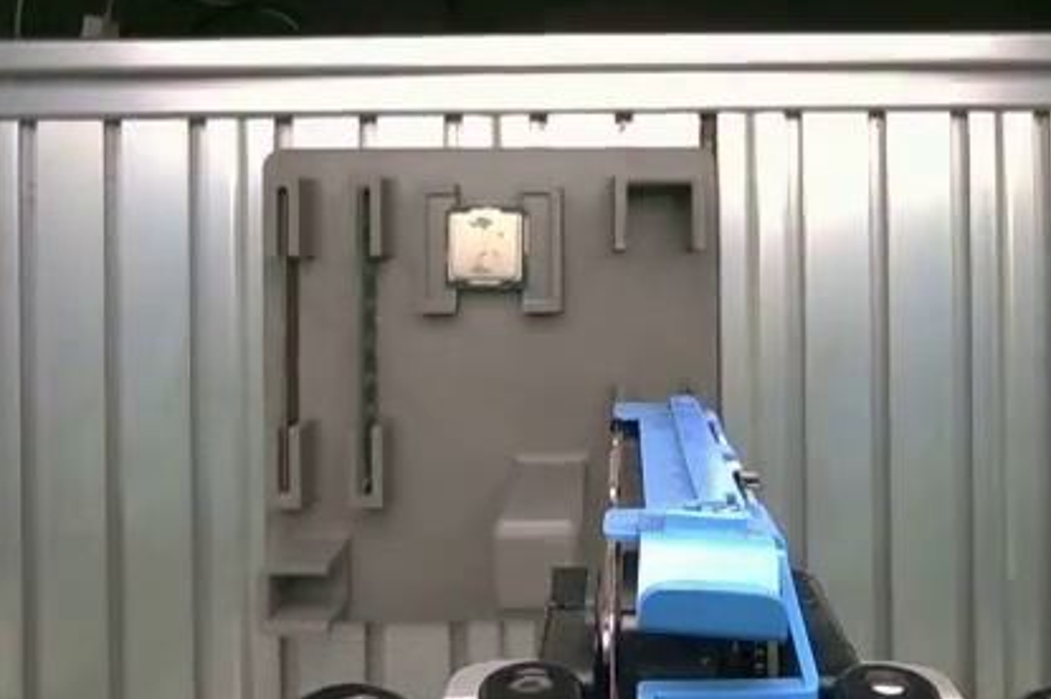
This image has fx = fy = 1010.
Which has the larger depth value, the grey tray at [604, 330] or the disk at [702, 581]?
the grey tray
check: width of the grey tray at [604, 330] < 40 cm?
yes
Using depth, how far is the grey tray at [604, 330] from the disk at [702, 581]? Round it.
0.34 m
